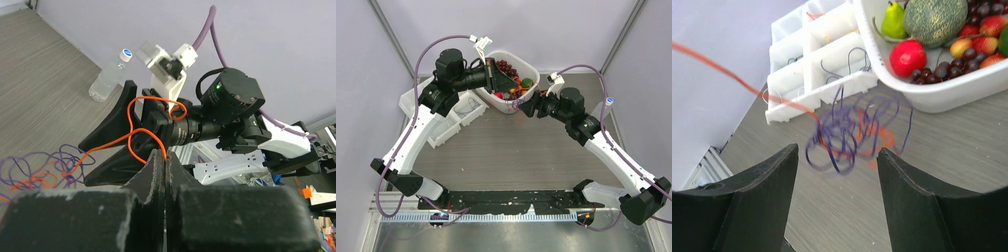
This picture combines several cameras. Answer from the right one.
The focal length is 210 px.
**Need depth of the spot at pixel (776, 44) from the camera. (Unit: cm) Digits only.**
64.3

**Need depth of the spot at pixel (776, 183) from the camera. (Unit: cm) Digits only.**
10.1

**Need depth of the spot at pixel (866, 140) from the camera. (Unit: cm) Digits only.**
47.0

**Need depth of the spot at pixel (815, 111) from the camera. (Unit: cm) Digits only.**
57.4

